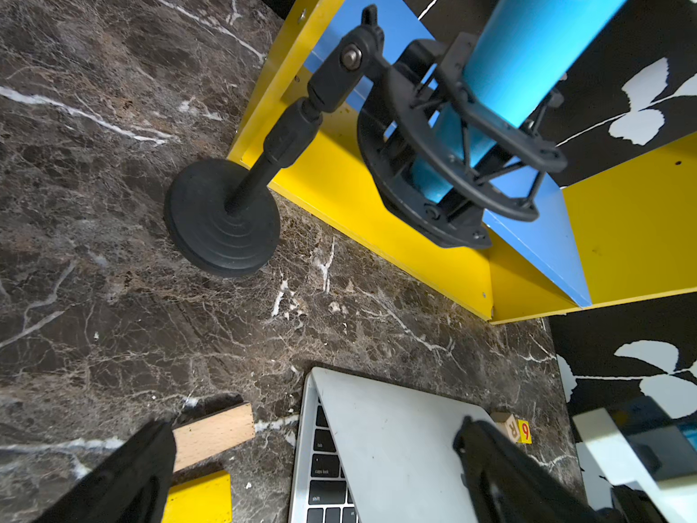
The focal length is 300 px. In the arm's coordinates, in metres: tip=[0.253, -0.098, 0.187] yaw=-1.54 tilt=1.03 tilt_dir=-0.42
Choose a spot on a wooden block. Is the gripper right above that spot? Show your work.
Wooden block: pixel (208, 436)
Going straight down, the gripper lands at: (178, 417)
Offset right in the image ~ 0.020 m
Offset up in the image ~ -0.012 m
Image right, in the arm's axes = (cos(yaw), sin(yaw)) = (cos(-1.54), sin(-1.54)) = (0.031, -1.000)
Image up, in the arm's axes = (-sin(yaw), cos(yaw)) = (1.000, 0.031)
Move = offset right * image right + offset up * image up = 0.020 * (0.031, -1.000) + (-0.012) * (1.000, 0.031) = (-0.011, -0.020) m
Target = tip + move = (0.253, -0.098) + (-0.011, -0.020) = (0.242, -0.118) m
Length of the move = sqrt((-0.011)**2 + (-0.020)**2) = 0.023 m
Lined up (within 0.02 m)? 0.023 >= 0.02, so no
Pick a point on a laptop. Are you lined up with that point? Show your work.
Laptop: pixel (379, 487)
Going straight down, the gripper lands at: (178, 417)
Offset right in the image ~ 0.144 m
Offset up in the image ~ -0.048 m
Image right, in the arm's axes = (cos(yaw), sin(yaw)) = (cos(-1.54), sin(-1.54)) = (0.031, -1.000)
Image up, in the arm's axes = (-sin(yaw), cos(yaw)) = (1.000, 0.031)
Move = offset right * image right + offset up * image up = 0.144 * (0.031, -1.000) + (-0.048) * (1.000, 0.031) = (-0.044, -0.145) m
Target = tip + move = (0.253, -0.098) + (-0.044, -0.145) = (0.209, -0.243) m
Length of the move = sqrt((-0.044)**2 + (-0.145)**2) = 0.152 m
Lined up (within 0.02 m)? 0.152 >= 0.02, so no
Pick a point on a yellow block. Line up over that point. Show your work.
Yellow block: pixel (199, 500)
Going straight down, the gripper lands at: (178, 417)
Offset right in the image ~ 0.020 m
Offset up in the image ~ -0.048 m
Image right, in the arm's axes = (cos(yaw), sin(yaw)) = (cos(-1.54), sin(-1.54)) = (0.031, -1.000)
Image up, in the arm's axes = (-sin(yaw), cos(yaw)) = (1.000, 0.031)
Move = offset right * image right + offset up * image up = 0.020 * (0.031, -1.000) + (-0.048) * (1.000, 0.031) = (-0.047, -0.021) m
Target = tip + move = (0.253, -0.098) + (-0.047, -0.021) = (0.206, -0.119) m
Length of the move = sqrt((-0.047)**2 + (-0.021)**2) = 0.051 m
Lined up already (within 0.02 m)? 0.051 >= 0.02, so no
